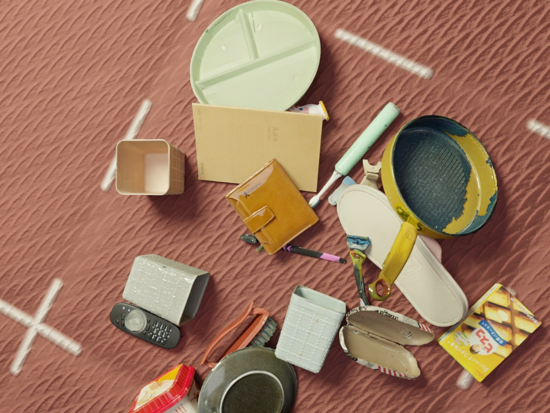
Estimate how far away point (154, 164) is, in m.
0.850
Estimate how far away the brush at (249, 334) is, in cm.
89.6
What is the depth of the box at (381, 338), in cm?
83.2
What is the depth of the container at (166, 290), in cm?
90.3
